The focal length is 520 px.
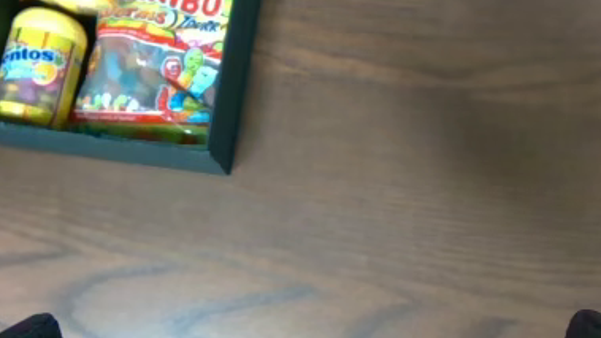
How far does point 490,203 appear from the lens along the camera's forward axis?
1.384 feet

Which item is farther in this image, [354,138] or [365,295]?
[354,138]

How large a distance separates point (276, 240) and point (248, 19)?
0.185m

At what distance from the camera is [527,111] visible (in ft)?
1.439

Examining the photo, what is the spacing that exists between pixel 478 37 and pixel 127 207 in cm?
33.9

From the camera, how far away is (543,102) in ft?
1.444

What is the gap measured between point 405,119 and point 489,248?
0.414ft

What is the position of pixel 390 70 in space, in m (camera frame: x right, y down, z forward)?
(0.080, -0.086, 0.452)

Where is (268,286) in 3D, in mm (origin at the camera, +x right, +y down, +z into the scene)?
(-25, 94, 413)

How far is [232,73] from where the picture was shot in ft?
1.327

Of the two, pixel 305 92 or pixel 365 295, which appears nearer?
pixel 365 295

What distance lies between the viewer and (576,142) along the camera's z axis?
0.431 m

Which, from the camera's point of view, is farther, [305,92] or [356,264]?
[305,92]

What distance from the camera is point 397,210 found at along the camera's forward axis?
0.424 metres

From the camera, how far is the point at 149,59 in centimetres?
43.1

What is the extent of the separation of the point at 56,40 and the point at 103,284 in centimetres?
19.9

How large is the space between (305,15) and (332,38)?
0.034m

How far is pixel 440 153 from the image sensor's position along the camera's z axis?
1.422 ft

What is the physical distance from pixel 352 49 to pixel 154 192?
8.35 inches

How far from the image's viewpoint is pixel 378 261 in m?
0.415

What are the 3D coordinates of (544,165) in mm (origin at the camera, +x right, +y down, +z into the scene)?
(205, -3, 428)
